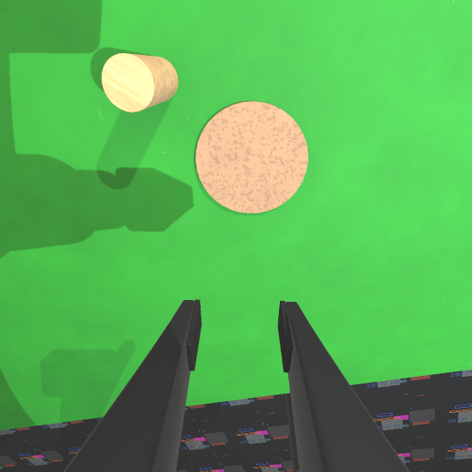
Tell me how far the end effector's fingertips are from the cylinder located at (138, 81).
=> 13.5 cm, roughly.
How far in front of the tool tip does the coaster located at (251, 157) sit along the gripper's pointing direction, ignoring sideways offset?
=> Around 14.1 cm to go.
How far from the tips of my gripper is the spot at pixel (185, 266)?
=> The gap is 17.5 cm.
